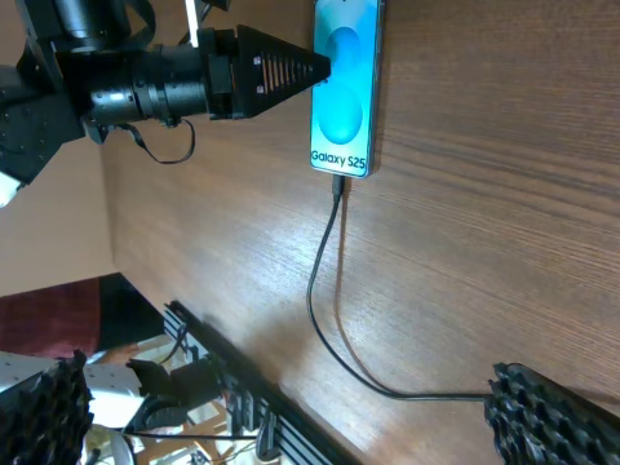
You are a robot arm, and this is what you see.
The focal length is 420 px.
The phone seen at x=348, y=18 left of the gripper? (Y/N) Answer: N
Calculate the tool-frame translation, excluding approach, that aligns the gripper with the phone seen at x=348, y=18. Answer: Right: 4.5 centimetres, then up: 8.8 centimetres.
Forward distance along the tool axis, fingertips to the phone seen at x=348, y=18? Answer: Roughly 31.0 centimetres.
